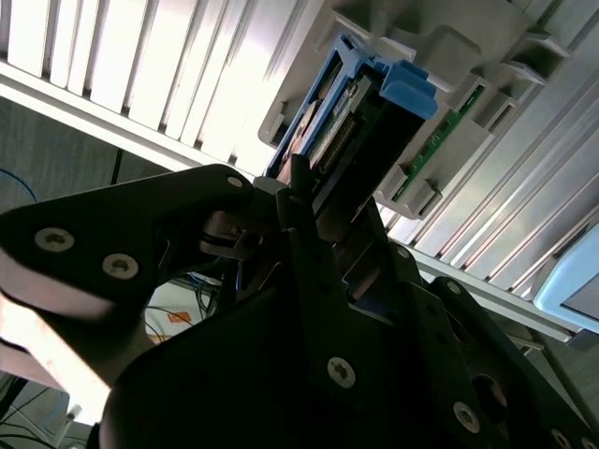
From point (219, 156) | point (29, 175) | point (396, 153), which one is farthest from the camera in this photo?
point (29, 175)

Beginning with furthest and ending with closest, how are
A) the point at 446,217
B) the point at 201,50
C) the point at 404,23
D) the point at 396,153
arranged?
the point at 446,217
the point at 201,50
the point at 404,23
the point at 396,153

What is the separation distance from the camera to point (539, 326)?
0.52 meters

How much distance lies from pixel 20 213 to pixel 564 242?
53.2cm

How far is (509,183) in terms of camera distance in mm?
408

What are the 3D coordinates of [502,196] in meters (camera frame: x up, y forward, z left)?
(0.029, 0.417, -0.231)

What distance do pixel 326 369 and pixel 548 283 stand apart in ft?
1.52

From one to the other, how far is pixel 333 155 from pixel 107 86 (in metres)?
0.33

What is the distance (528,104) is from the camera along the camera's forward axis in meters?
0.36

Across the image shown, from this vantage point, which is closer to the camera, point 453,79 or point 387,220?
point 453,79

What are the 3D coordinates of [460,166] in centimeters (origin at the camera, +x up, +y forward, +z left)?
(5.9, 39.2, -17.3)

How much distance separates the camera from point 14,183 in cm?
136.4

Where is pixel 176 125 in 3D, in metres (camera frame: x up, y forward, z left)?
(0.101, 0.386, 0.127)

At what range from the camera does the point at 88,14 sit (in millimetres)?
334

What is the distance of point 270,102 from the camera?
0.37 m

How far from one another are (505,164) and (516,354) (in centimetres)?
35.0

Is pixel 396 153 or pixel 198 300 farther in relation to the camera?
pixel 198 300

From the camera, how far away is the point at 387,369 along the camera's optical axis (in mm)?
79

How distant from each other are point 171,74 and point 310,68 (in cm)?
13.5

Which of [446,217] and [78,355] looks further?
[446,217]

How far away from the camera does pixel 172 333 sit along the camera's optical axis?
5.046 feet

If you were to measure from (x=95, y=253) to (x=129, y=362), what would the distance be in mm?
21

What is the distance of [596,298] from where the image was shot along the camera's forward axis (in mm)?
446
